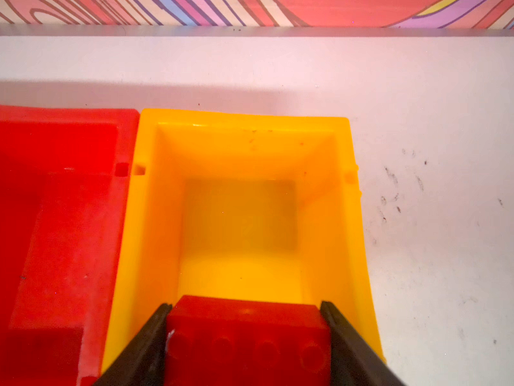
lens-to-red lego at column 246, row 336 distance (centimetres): 7.5
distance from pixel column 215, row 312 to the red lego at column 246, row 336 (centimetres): 1.4
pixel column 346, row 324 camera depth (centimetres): 8.1
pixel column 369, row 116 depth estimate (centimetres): 22.9
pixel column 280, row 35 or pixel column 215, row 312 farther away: pixel column 280, row 35
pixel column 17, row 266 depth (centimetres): 15.3
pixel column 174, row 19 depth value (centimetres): 25.0
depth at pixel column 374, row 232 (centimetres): 19.8
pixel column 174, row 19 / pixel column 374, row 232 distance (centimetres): 30.7
